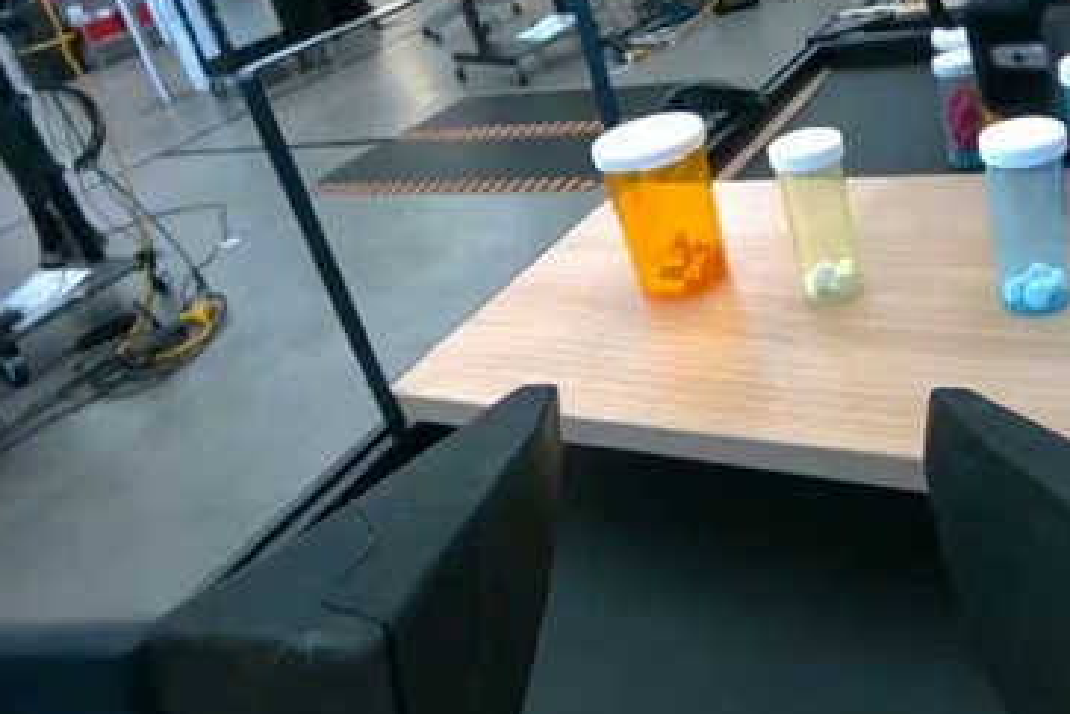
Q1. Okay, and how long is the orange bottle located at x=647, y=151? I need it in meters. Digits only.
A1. 0.072

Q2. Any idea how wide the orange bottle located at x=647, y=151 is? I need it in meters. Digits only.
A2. 0.039

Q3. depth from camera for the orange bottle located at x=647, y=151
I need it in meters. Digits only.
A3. 0.367

